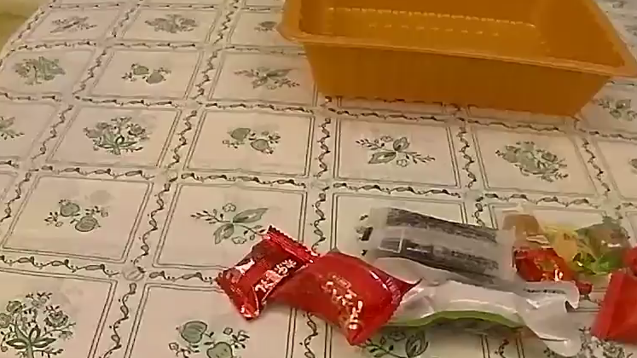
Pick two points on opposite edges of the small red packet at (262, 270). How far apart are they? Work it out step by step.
True size ≈ 4.9 cm
Opposite edges: (232, 302), (293, 240)
Size in pixels = √((293 - 232)² + (302 - 240)²) = 87 px
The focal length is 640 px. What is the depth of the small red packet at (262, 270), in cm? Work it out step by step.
Distance from the camera = focal length · true size / size in pixels = 640 · 4.9 / 87 = 36.0 cm
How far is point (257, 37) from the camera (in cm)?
55.3
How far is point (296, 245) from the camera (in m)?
0.35
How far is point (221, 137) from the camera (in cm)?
44.5
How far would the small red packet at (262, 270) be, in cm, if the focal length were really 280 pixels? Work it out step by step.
Distance from the camera = focal length · true size / size in pixels = 280 · 4.9 / 87 = 15.8 cm
